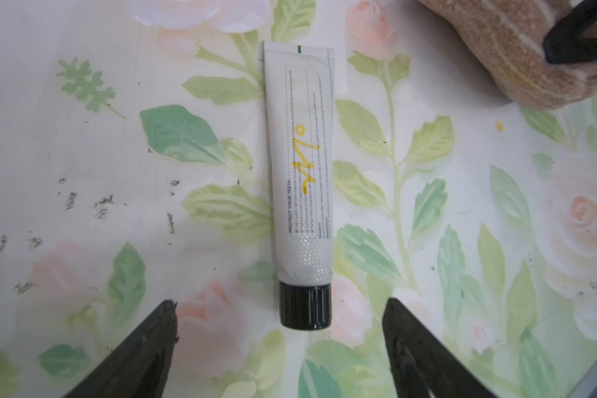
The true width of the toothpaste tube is 35 mm.
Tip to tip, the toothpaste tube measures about 158 mm.
